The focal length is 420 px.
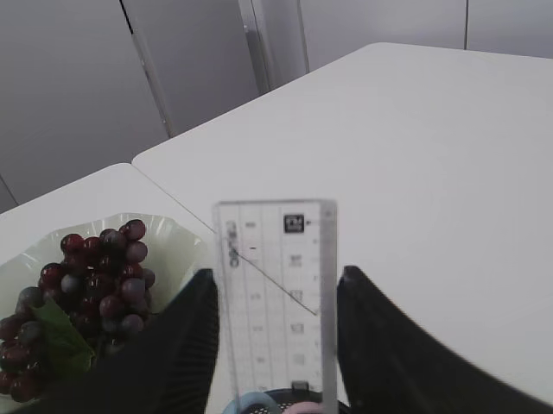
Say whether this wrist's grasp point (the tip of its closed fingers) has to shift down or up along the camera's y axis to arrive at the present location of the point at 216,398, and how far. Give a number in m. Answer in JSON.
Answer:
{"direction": "down", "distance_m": 0.125}

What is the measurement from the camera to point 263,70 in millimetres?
1417

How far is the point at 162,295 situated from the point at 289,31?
1005mm

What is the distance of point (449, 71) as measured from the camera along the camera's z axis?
73.4cm

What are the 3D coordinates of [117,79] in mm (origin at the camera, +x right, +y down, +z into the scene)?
(-390, -270, 1031)

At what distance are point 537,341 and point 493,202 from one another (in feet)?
0.541

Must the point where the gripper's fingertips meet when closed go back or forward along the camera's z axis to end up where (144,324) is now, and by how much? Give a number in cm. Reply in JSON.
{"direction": "forward", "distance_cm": 22.0}

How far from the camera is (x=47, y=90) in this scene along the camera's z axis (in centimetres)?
96.9

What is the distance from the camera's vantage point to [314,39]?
3.762 ft

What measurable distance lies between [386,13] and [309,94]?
1.096ft

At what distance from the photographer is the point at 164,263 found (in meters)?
0.402

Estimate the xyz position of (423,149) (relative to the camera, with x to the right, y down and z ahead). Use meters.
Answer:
(0.183, -0.053, 0.537)

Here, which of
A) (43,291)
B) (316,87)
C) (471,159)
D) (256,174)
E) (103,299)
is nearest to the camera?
(103,299)

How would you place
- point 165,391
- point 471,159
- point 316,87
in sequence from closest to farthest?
point 165,391
point 471,159
point 316,87

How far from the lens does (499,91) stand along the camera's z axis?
63.0cm

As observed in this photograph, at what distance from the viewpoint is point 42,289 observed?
1.177ft

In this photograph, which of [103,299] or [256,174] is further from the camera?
[256,174]

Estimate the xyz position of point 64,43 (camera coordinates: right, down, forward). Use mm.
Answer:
(-475, -328, 949)

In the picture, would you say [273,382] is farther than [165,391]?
Yes

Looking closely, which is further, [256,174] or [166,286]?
[256,174]

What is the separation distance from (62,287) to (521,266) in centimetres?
38.0

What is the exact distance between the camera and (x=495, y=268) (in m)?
0.356

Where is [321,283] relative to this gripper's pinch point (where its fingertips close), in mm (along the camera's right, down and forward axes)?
(12, -2, -12)

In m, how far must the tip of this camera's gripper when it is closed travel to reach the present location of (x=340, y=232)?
0.321

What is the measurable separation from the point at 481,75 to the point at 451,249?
42.6 cm

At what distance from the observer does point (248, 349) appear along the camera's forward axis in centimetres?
11.5

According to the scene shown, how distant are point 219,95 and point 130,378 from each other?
1.253 metres
